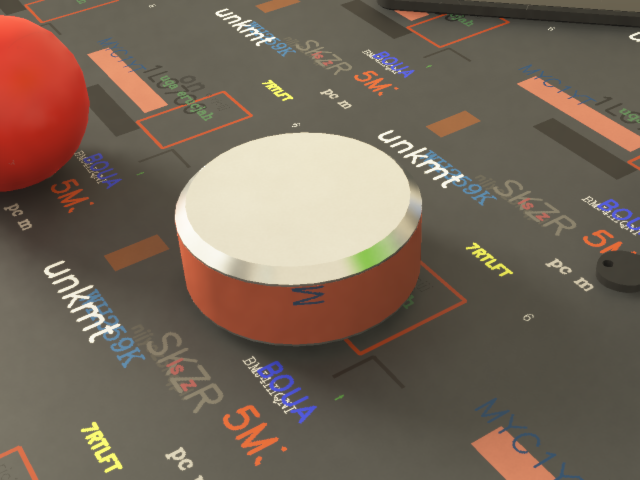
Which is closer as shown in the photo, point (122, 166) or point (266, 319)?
point (266, 319)

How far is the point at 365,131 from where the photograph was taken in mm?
426

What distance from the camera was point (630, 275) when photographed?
1.116 ft

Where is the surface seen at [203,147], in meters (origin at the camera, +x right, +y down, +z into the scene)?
(-0.051, -0.040, 0.422)

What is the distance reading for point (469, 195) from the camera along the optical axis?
15.22 inches

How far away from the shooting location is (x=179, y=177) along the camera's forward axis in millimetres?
405

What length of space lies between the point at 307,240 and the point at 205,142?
0.129m

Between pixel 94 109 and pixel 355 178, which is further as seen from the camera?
pixel 94 109

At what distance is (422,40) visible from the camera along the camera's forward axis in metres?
0.490

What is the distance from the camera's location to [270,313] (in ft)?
1.022

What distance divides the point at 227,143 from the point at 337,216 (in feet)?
0.383

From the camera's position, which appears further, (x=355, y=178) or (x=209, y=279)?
(x=355, y=178)

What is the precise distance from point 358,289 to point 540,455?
7.5 cm

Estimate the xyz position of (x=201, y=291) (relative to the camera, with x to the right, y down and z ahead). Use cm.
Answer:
(-4.0, 1.7, 32.5)

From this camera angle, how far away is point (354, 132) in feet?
1.398

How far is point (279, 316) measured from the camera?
312mm

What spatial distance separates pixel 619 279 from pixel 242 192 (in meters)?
0.134
